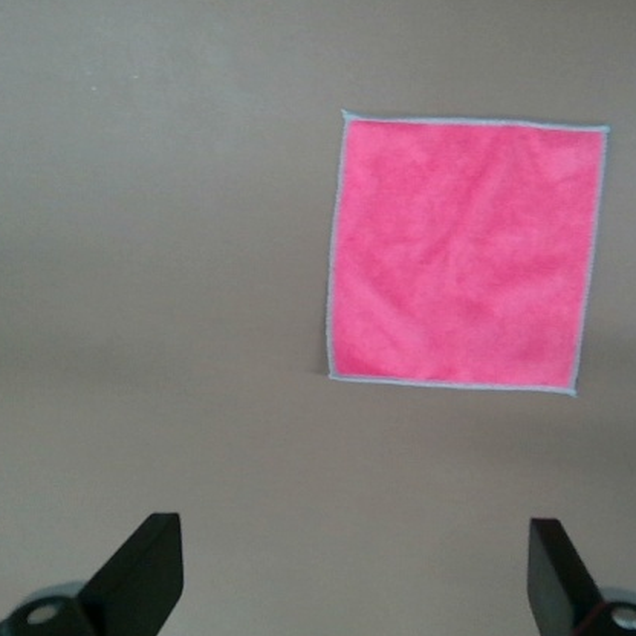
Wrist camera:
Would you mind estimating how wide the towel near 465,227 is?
231 millimeters
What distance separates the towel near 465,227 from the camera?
523 millimeters
